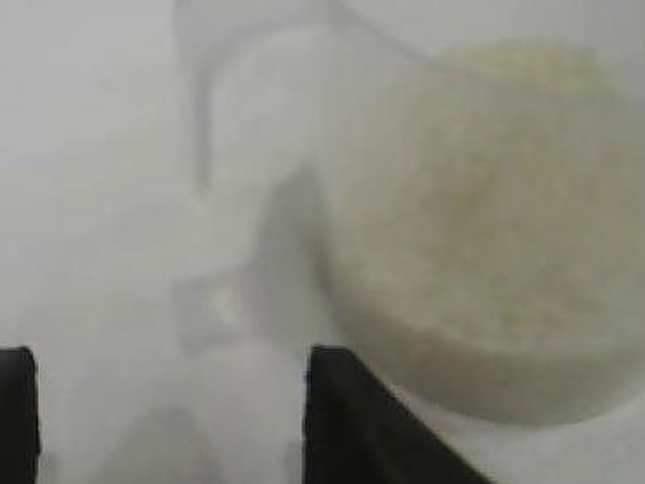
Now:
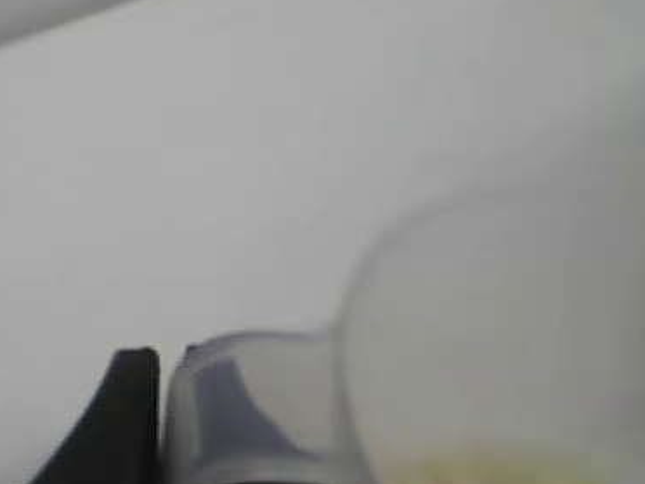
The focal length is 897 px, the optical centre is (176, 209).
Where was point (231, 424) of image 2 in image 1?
on the gripper
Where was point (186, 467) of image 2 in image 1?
on the gripper
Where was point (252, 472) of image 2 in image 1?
on the gripper
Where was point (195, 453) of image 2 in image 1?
on the gripper
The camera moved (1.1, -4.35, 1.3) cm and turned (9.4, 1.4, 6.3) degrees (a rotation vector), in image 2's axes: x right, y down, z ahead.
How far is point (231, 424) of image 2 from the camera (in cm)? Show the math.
Match in image 1: it moves with the camera, so can't triangulate
Estimated depth ≈ 9.8 cm
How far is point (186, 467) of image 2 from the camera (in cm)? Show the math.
Match in image 1: it moves with the camera, so can't triangulate
Estimated depth ≈ 10.6 cm
